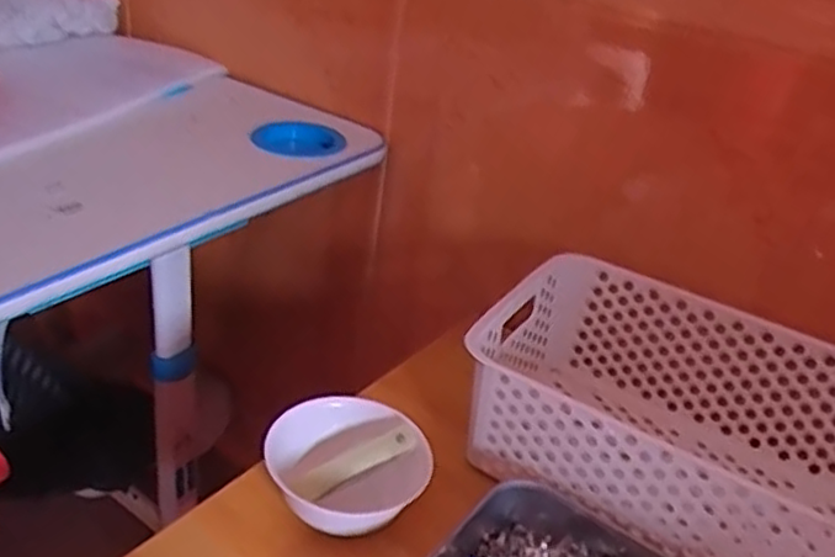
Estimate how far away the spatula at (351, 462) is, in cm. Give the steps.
Endpoints: (296, 493), (413, 434)
Actual span ≈ 9.5 cm
Span in the image = √((413 − 296)² + (493 − 434)²) = 131 px
Focal length ≈ 780 px
Depth = focal length × actual span / span in the image = 780 × 9.5 / 131 = 56.6 cm
